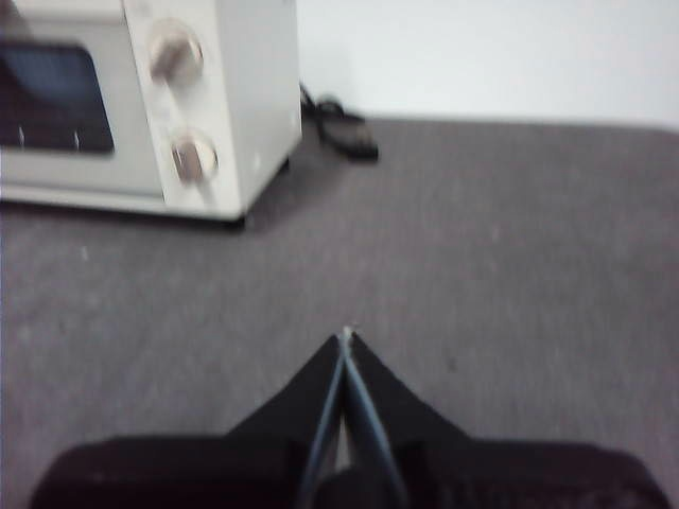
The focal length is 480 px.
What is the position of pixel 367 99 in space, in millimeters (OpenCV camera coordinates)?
(30, -235, 731)

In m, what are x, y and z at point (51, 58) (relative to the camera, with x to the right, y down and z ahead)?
(-0.212, -0.139, 0.343)

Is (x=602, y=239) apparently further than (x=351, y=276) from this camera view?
Yes

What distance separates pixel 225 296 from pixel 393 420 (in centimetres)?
27.6

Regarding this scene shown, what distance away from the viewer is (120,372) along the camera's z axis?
28.0cm

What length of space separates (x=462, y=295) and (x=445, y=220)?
0.384 ft

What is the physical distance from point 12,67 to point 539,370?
423 mm

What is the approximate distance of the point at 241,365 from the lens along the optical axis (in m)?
0.29

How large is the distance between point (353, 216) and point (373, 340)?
0.562ft

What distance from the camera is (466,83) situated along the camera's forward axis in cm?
70.1

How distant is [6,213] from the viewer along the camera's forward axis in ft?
1.45

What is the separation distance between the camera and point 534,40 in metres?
0.66

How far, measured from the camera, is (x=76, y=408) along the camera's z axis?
258 mm

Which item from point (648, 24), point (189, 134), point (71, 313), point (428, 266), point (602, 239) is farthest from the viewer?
point (648, 24)

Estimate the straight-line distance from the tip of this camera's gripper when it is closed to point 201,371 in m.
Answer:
0.18

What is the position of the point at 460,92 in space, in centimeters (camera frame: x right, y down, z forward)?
(16.7, -23.7, 70.9)

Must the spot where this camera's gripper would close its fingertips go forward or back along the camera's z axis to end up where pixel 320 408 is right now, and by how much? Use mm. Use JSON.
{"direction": "back", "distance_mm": 46}

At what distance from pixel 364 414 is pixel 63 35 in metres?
0.36

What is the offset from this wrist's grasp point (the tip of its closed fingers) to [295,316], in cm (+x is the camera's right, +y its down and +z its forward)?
(-3.6, 1.8, 19.3)

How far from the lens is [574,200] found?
1.593 ft

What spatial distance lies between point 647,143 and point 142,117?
622 millimetres

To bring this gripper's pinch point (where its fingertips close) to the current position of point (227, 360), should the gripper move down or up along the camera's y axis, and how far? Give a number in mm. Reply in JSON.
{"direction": "down", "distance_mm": 39}

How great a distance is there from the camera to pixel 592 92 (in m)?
0.69

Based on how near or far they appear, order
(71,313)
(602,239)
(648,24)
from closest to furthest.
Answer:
(71,313) → (602,239) → (648,24)

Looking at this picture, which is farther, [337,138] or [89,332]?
[337,138]

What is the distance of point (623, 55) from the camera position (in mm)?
652

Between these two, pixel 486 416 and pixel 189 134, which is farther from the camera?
pixel 189 134
